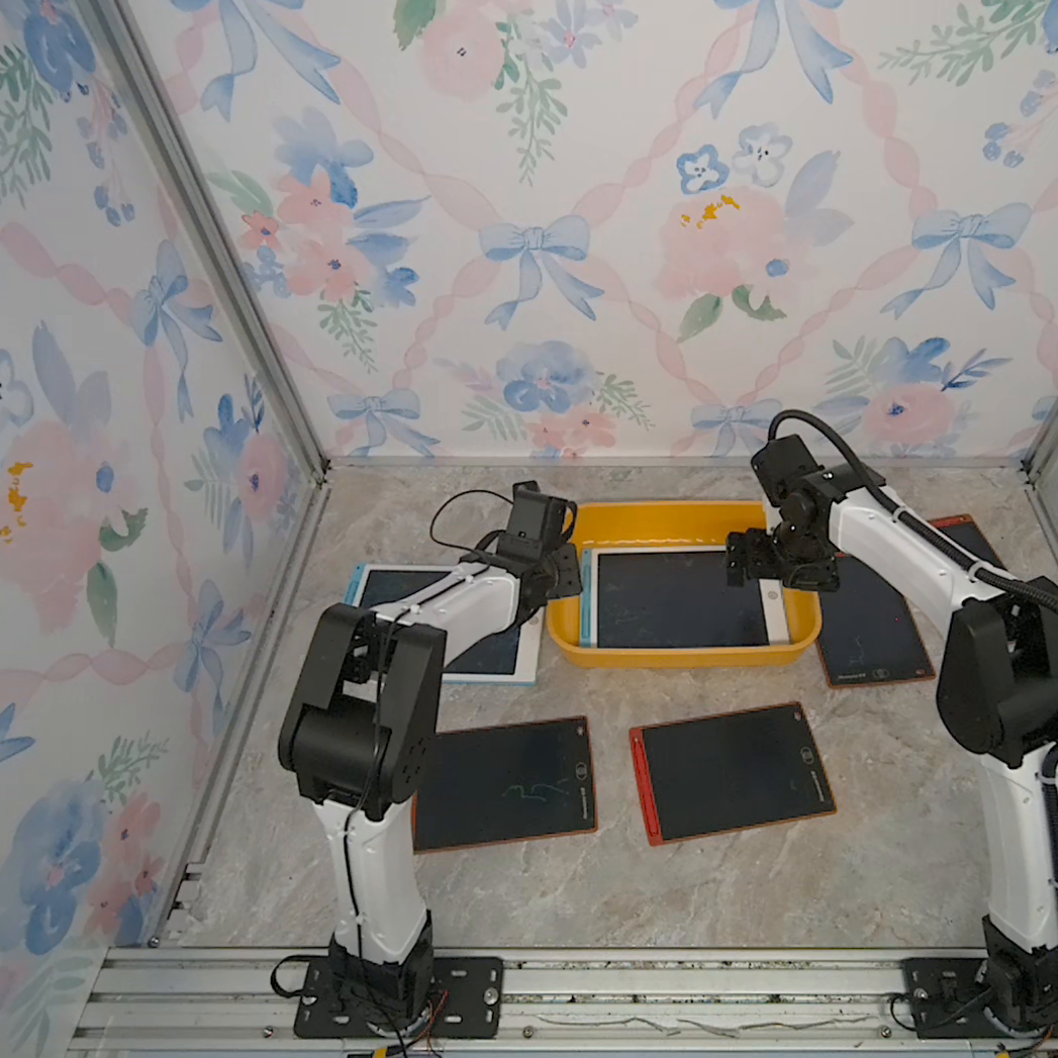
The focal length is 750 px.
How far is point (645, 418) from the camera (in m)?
1.207
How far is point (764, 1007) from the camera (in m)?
0.765
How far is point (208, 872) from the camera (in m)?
0.838
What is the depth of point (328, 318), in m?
1.062
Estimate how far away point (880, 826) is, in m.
0.869
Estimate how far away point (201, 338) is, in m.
0.955
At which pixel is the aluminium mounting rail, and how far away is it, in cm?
(560, 1002), 76.9 cm
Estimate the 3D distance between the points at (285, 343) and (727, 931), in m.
0.966
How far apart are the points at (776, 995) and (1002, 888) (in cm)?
26.5
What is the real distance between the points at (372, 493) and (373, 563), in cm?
14.5
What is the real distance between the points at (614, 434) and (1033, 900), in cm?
84.4
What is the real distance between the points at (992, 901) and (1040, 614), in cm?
28.6
